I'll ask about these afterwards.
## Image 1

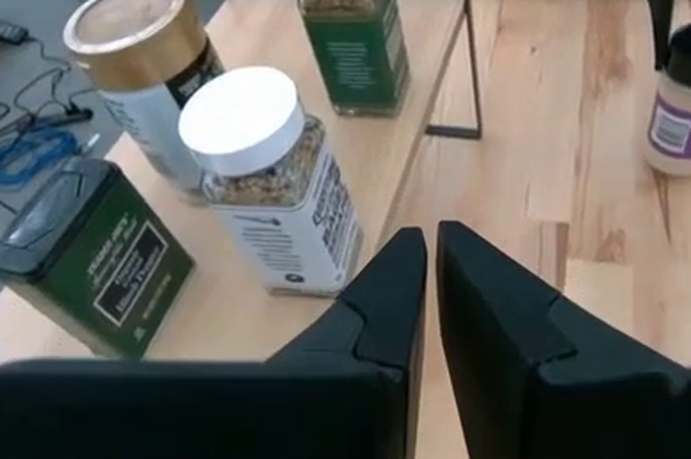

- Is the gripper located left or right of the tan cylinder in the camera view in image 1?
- Right.
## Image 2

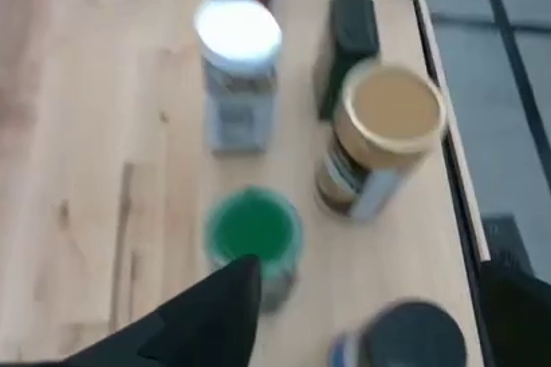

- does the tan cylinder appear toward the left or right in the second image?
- Right.
